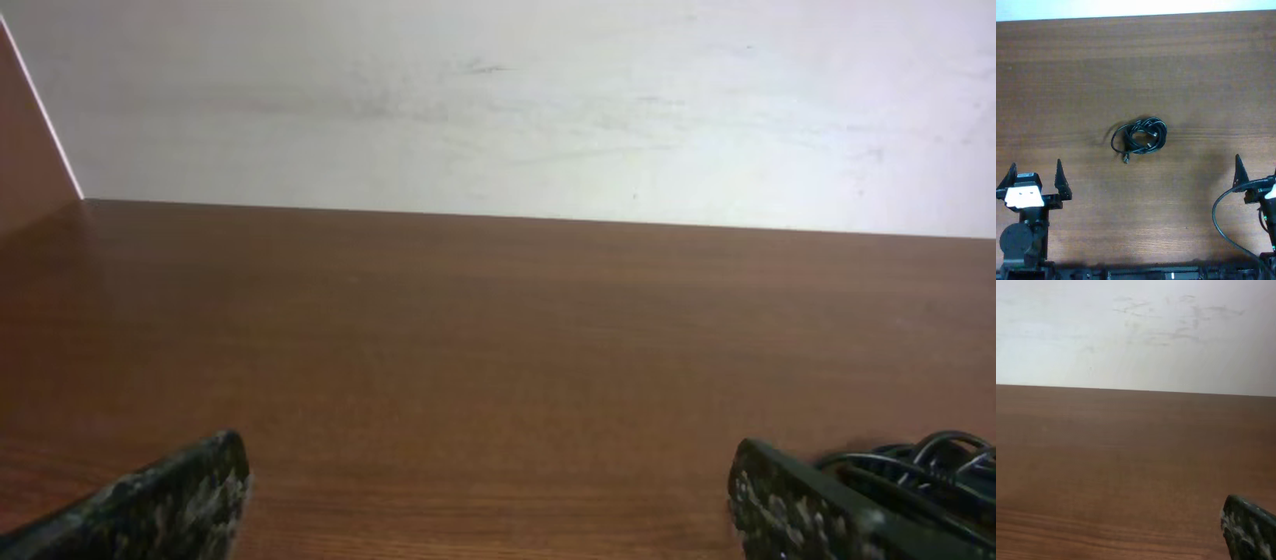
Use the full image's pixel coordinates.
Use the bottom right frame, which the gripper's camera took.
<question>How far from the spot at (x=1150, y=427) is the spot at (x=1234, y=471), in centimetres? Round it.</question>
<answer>Approximately 16 centimetres</answer>
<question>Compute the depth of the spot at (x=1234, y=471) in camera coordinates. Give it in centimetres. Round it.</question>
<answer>Approximately 40 centimetres</answer>
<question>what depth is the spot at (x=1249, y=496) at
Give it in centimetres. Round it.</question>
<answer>Approximately 36 centimetres</answer>
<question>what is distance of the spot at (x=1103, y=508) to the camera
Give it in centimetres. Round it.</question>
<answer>Approximately 31 centimetres</answer>
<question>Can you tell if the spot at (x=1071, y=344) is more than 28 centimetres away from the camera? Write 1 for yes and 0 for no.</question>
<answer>1</answer>
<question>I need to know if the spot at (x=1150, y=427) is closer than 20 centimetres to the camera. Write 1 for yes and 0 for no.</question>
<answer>0</answer>
